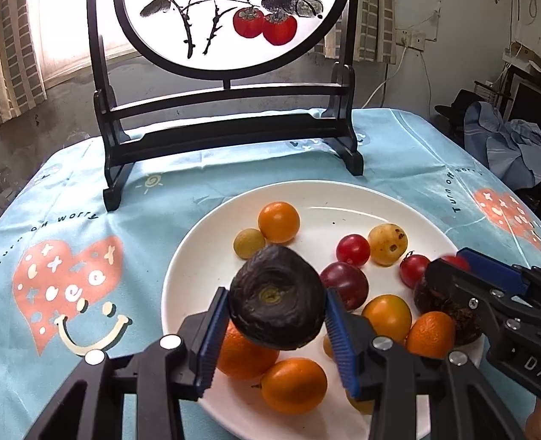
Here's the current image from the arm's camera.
the spot at [125, 93] distance from viewpoint: 78.1 cm
the spot at [419, 140] z-depth: 43.6 cm
camera range to the spot at [298, 149]: 41.0 cm
sensor-to-spot at [227, 257] distance: 22.9 cm
